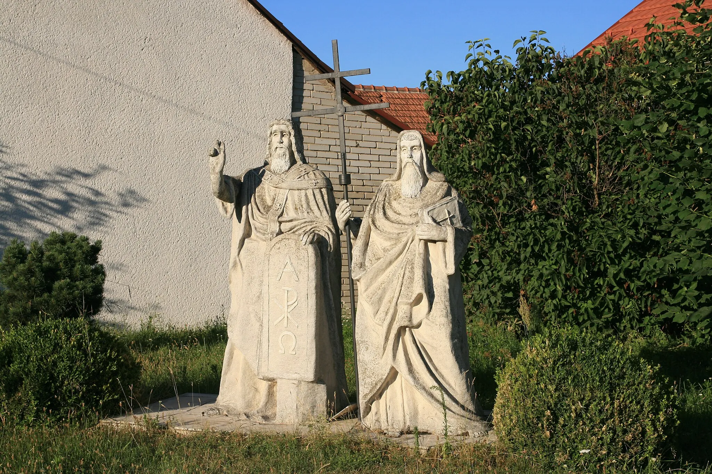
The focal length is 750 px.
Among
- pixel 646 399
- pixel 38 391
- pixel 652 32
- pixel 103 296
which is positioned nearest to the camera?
pixel 646 399

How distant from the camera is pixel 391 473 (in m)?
4.46

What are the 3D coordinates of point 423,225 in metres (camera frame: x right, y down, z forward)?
(0.47, -0.08, 5.25)

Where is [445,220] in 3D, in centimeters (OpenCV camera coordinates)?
(64, -12, 539)

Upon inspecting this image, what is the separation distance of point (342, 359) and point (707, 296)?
3.12 metres

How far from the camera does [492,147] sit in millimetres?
8406

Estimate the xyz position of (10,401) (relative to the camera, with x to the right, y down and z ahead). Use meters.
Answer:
(-2.65, 1.27, 5.79)

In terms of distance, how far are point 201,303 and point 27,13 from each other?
4.40 meters

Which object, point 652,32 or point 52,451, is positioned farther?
point 652,32

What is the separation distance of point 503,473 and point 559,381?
2.05 ft

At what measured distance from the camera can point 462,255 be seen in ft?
17.5

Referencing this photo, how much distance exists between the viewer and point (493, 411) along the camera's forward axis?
488 centimetres

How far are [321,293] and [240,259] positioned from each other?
0.83 metres

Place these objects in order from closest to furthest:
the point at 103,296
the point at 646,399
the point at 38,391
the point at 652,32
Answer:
the point at 646,399
the point at 38,391
the point at 652,32
the point at 103,296

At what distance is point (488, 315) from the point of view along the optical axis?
8945 mm

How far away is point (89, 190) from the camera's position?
32.5 ft

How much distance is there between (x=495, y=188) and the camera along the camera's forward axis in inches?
337

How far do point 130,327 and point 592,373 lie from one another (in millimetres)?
7131

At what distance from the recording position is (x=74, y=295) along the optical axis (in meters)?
8.25

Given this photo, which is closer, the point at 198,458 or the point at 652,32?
the point at 198,458

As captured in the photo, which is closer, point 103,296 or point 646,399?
point 646,399

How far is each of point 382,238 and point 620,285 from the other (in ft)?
11.6

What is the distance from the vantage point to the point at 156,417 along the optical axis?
5703 mm
